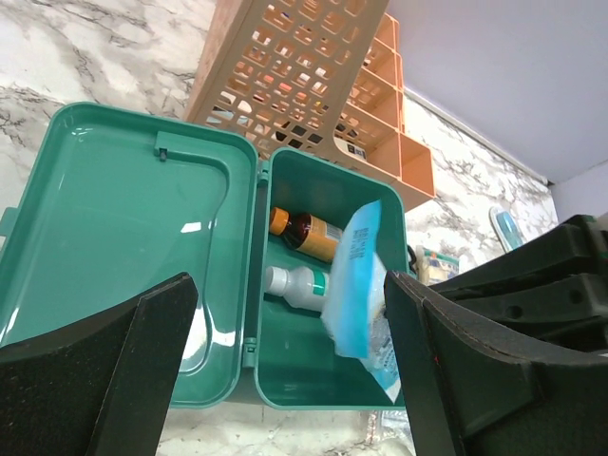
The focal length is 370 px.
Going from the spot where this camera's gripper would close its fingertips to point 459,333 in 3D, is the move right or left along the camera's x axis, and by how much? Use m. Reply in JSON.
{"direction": "right", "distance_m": 0.041}

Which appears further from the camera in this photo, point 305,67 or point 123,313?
point 305,67

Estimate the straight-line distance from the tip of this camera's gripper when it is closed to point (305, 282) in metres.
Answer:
0.242

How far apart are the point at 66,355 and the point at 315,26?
291mm

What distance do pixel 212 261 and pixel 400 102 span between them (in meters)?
0.400

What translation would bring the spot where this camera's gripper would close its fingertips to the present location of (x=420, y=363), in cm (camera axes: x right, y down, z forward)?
(4.0, 1.9, -4.3)

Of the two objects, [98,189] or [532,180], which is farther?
[532,180]

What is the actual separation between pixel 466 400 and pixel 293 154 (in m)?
0.286

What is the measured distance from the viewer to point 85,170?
28.8 cm

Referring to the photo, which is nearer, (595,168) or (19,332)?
(19,332)

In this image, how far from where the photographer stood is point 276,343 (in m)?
0.395

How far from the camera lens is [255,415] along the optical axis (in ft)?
1.180

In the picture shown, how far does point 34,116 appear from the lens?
13.68 inches

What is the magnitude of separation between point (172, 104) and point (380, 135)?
10.60 inches

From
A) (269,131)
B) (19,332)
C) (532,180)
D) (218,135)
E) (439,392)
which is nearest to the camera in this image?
(439,392)

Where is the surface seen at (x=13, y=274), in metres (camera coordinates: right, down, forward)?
(-0.190, 0.026, 0.238)

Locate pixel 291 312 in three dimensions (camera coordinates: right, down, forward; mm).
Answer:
(-18, 88, 415)

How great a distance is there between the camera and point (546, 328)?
0.683 ft

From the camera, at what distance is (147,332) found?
0.340ft

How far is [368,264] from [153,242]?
0.564ft

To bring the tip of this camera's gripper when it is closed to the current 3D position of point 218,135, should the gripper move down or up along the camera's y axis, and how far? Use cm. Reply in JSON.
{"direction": "up", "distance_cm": 10.2}

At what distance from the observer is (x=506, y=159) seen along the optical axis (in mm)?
855

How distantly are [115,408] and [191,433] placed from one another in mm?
282

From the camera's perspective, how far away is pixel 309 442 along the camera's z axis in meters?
0.379

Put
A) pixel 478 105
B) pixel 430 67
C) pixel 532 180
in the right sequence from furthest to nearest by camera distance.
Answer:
pixel 532 180 > pixel 478 105 > pixel 430 67

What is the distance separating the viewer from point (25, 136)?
337mm

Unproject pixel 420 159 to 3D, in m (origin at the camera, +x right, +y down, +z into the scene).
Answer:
(0.162, -0.106, 0.535)
